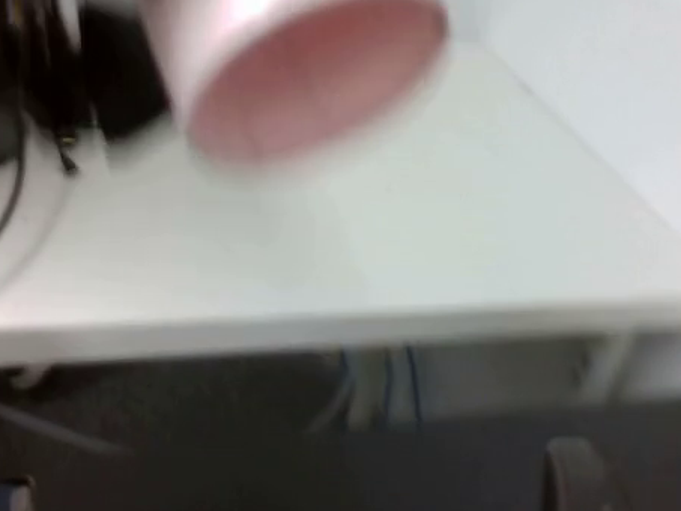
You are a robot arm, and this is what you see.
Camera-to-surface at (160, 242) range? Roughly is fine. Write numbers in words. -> thirty-one inches
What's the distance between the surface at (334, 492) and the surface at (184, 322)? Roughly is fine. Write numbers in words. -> seven inches
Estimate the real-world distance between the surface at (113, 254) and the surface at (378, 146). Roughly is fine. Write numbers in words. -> fourteen inches
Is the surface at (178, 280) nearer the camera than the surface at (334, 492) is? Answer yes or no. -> no
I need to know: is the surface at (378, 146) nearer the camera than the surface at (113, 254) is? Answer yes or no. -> no
